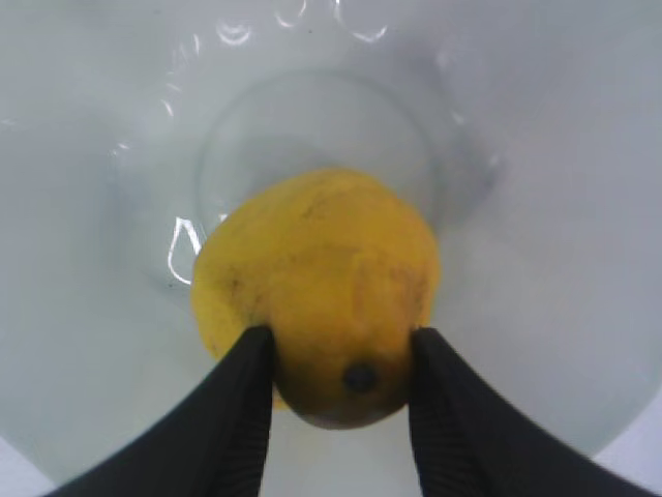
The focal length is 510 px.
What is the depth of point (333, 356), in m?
0.102
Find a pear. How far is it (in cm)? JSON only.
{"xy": [320, 294], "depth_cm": 10.7}
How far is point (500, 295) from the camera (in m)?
0.178
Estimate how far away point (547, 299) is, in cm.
16.5
